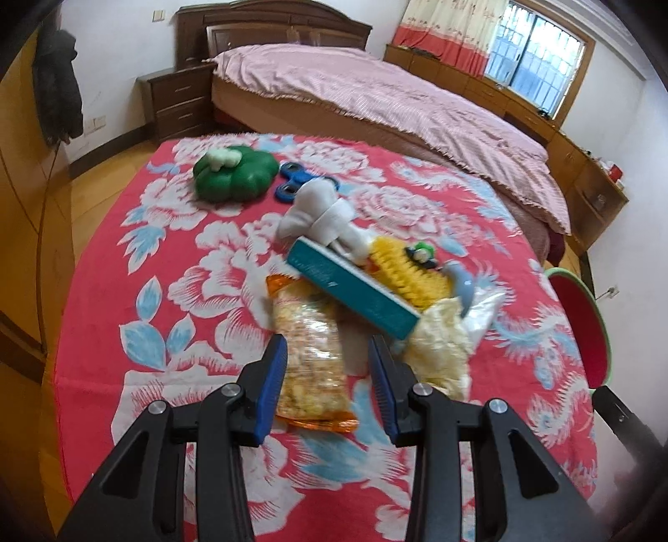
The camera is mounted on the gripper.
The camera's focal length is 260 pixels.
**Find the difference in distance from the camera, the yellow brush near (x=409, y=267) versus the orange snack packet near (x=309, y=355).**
about 4.7 cm

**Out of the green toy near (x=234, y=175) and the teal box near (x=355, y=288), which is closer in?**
the teal box

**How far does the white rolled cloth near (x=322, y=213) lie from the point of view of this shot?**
about 19.4 cm

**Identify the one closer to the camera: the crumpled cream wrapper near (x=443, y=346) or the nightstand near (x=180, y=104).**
the crumpled cream wrapper

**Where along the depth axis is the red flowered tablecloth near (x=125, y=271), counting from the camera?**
about 16.9 cm

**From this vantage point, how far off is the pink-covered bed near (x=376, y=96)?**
about 81.7 cm

